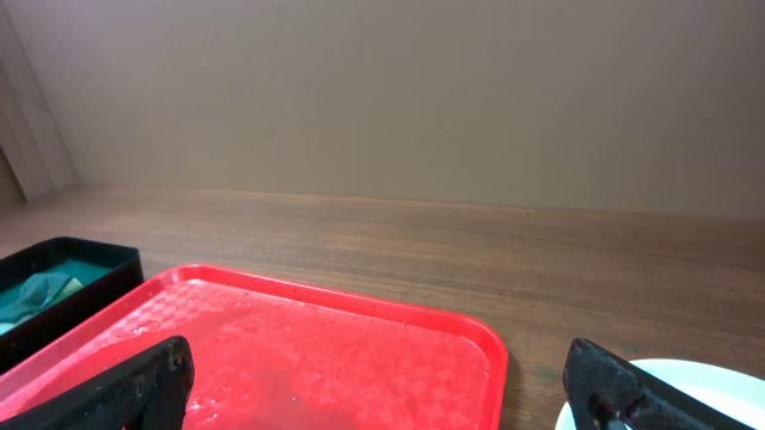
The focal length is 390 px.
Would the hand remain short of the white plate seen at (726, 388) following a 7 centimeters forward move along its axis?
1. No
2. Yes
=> 2
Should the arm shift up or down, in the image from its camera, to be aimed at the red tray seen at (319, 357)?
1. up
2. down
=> 2
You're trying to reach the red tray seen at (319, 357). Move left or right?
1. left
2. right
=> 1
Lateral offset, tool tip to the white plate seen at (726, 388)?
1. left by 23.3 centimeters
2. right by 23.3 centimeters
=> 2
